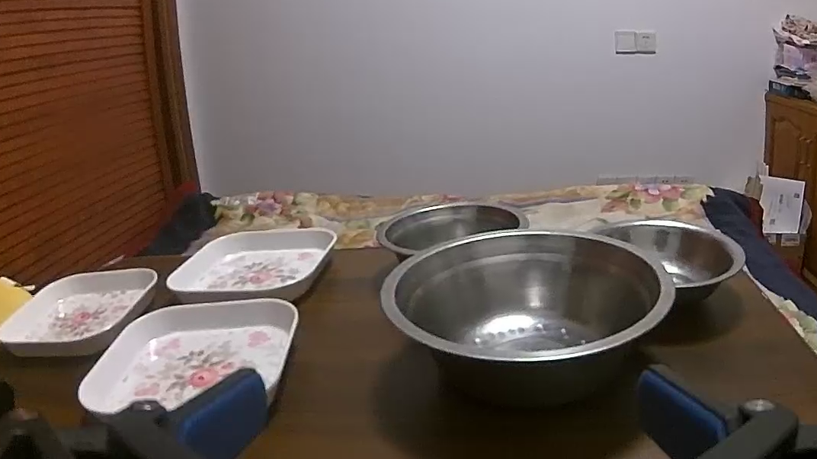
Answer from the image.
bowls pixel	[533, 304]
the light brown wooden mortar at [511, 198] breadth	light brown wooden mortar not found
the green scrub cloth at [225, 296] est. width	green scrub cloth not found
